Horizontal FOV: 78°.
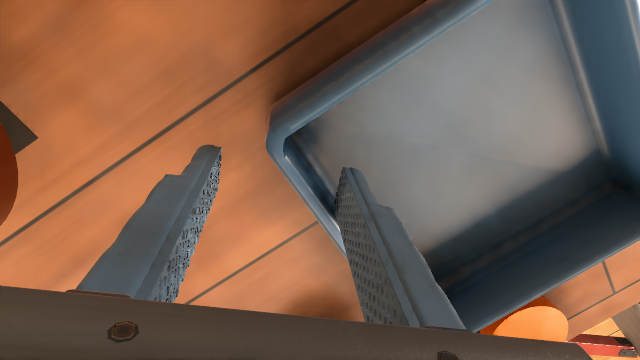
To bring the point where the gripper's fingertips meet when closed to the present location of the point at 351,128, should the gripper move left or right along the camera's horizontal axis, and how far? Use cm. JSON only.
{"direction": "right", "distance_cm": 3.9}

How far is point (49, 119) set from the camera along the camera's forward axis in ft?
0.690

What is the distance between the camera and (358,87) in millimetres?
176

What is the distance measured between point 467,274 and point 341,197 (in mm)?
132

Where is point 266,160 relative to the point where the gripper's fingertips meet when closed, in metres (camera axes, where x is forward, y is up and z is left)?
(0.028, 0.011, 0.011)

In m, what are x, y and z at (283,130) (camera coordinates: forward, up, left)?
(0.178, 0.022, 0.016)

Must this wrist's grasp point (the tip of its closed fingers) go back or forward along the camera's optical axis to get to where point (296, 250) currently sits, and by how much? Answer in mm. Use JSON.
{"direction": "forward", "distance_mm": 56}

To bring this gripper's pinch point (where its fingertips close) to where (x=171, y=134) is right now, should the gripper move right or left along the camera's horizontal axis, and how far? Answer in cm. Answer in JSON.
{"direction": "left", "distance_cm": 6.2}

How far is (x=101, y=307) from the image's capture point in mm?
70

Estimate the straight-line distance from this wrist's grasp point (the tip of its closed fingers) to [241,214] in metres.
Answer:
0.054

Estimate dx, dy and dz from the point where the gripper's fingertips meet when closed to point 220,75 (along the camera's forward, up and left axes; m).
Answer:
(0.006, 0.055, 0.033)

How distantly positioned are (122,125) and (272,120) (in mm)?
90

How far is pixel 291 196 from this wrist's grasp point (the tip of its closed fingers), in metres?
0.041

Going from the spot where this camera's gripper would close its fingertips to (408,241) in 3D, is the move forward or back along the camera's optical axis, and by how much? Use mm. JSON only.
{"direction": "back", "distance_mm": 66}

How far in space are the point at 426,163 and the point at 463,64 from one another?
60 millimetres

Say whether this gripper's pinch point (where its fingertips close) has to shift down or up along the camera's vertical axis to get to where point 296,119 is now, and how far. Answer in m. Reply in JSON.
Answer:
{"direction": "up", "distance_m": 0.026}

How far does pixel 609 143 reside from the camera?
0.248 meters

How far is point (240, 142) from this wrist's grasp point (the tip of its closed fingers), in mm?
39

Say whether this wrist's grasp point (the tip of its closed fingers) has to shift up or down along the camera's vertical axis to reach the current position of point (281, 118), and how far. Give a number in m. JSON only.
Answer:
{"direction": "up", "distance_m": 0.027}

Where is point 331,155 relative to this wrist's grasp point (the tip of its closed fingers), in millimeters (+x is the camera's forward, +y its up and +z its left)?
(24, 13, -28)
